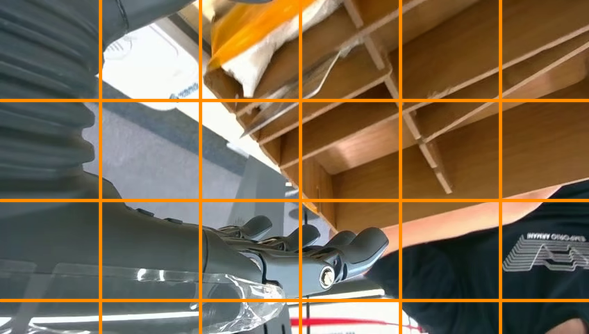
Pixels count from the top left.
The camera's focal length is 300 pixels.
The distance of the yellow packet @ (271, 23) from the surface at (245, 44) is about 2.2 cm.
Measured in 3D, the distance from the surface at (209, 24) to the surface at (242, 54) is 6.4 cm.
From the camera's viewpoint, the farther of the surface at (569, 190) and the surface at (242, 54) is the surface at (569, 190).
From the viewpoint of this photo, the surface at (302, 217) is 299.3 cm away.
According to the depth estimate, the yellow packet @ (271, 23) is 17.4 cm from the camera.
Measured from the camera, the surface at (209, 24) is 22.9 cm away.
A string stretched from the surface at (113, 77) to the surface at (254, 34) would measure 13.9 cm.
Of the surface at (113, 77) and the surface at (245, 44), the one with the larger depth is the surface at (113, 77).
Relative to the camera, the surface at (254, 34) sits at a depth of 18.0 cm.
